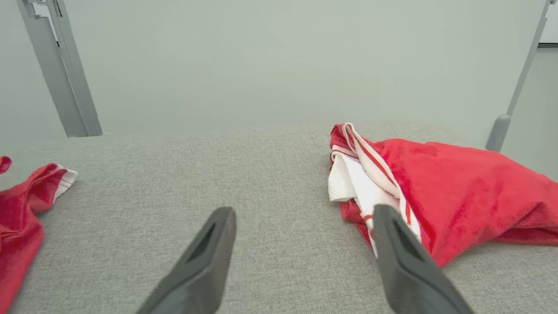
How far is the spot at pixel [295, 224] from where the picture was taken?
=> Around 0.274 meters.
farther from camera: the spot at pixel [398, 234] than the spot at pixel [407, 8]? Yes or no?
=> No.
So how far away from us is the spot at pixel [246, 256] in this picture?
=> 0.242 meters or so.
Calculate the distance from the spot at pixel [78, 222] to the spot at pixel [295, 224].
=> Best guess: 0.172 meters.
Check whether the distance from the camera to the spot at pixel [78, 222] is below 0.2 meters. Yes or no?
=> No.
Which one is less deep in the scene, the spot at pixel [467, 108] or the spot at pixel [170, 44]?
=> The closer one is the spot at pixel [170, 44].
